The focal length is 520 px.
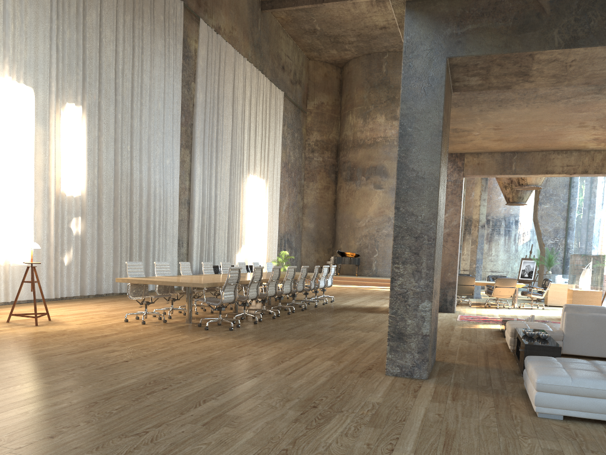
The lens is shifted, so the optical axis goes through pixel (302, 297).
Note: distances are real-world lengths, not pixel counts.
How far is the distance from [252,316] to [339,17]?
719 inches

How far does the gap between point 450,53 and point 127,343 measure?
5.09 meters

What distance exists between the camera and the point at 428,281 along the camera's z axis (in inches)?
212

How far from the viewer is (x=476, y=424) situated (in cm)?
399

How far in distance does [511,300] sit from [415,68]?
14.7 meters

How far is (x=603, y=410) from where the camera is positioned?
408cm

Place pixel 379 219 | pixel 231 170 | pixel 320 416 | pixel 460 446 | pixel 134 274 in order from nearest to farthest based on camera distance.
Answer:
pixel 460 446, pixel 320 416, pixel 134 274, pixel 231 170, pixel 379 219

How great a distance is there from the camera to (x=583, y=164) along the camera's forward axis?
1165 centimetres

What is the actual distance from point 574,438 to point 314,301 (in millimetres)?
9467

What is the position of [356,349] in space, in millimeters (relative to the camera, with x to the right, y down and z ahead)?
(727, 704, 7057)

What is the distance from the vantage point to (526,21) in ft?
16.2

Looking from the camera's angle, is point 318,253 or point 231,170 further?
point 318,253

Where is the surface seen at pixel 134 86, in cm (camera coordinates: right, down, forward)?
(-443, -555, 1369)

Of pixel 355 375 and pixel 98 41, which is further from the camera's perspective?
pixel 98 41

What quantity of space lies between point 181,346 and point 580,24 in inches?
219

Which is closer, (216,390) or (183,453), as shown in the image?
(183,453)

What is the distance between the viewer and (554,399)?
4184 millimetres

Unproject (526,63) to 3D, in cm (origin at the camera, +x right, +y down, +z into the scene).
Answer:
(225, -236, 524)

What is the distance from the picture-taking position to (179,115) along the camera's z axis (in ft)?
52.0

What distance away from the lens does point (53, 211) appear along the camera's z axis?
11.3 m

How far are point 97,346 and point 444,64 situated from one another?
5.12 metres

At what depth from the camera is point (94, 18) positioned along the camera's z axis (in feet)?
40.1

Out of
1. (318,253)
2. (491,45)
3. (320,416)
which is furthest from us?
(318,253)
